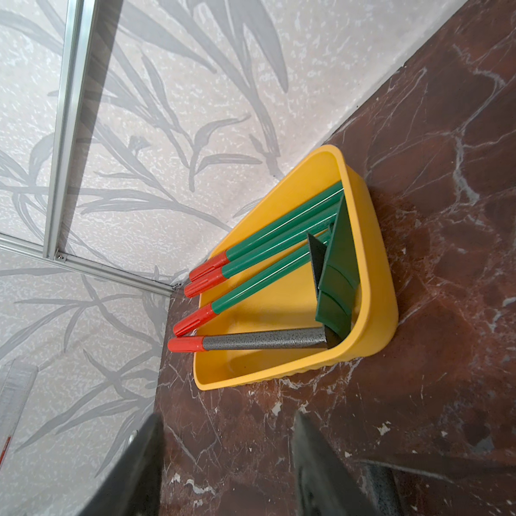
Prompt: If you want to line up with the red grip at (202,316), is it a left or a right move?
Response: Left, as far as I can tell.

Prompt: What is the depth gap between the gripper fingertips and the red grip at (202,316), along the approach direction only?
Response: About 34.8 cm along the axis.

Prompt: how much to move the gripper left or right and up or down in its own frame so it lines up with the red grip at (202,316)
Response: Go 4.4 cm to the left and 21.9 cm down.

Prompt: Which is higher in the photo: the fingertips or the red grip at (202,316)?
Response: In the photo, the red grip at (202,316) appears higher than the fingertips.

